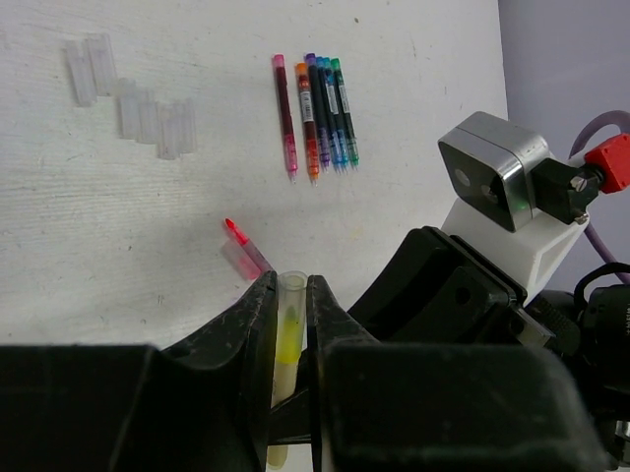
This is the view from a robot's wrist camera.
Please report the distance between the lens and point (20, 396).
It's roughly 3.2 cm from the lens.
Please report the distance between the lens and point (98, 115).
It's roughly 27.1 cm from the lens.
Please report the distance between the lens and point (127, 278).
It's roughly 28.1 cm from the lens.
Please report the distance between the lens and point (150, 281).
It's roughly 29.1 cm from the lens.
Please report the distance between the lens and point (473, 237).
It's roughly 18.6 cm from the lens.
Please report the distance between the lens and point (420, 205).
It's roughly 51.5 cm from the lens.
